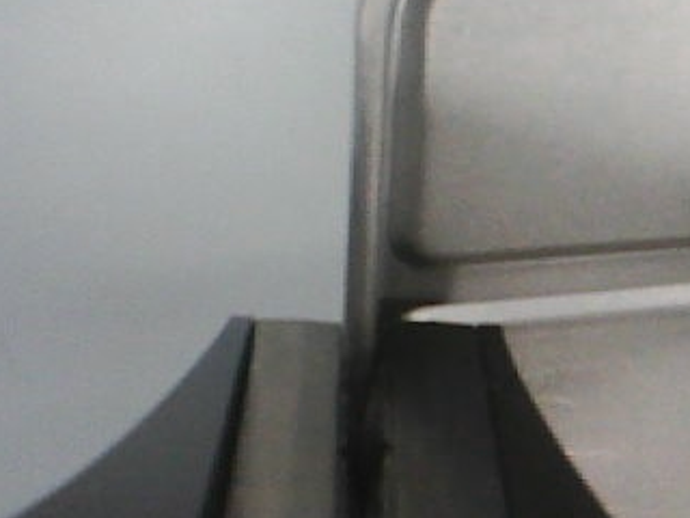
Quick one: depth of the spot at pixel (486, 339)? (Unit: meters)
Approximately 0.117 m.
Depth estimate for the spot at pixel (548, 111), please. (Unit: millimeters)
Roughly 135 mm from the viewpoint.
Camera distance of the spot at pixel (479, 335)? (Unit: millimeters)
It's roughly 117 mm from the lens.
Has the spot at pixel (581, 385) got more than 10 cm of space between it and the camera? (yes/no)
yes
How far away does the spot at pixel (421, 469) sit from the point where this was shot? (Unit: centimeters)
9.3 cm, roughly.
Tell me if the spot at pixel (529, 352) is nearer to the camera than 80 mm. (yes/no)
no
